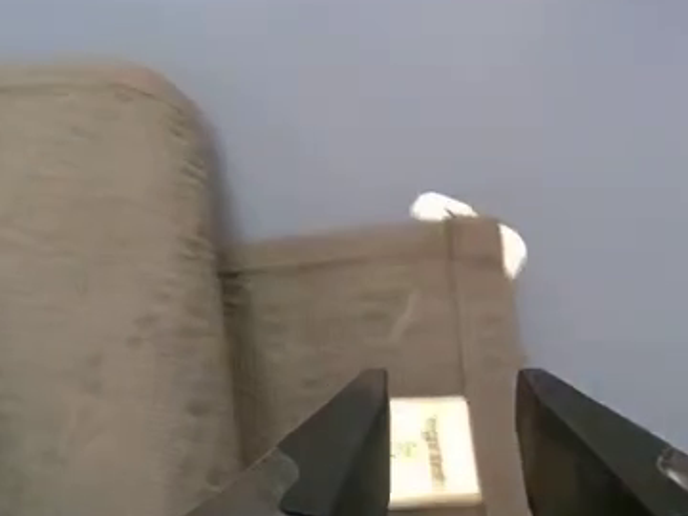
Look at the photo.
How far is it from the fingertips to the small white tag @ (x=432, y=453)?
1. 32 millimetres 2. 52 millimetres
2.
